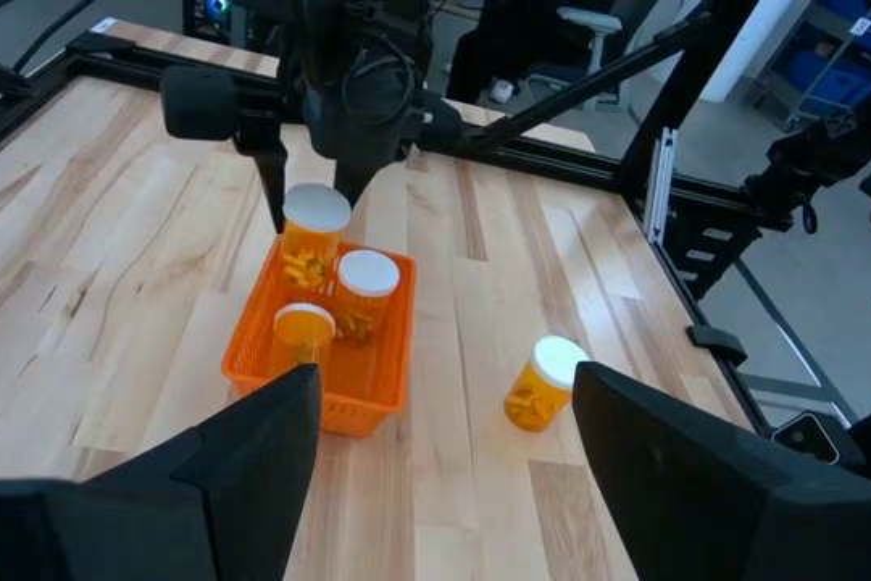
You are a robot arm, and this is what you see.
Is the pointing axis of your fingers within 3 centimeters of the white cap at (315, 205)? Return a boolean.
false
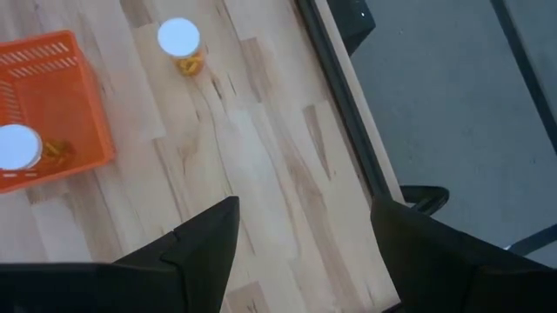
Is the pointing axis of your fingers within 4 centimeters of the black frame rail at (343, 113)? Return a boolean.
false
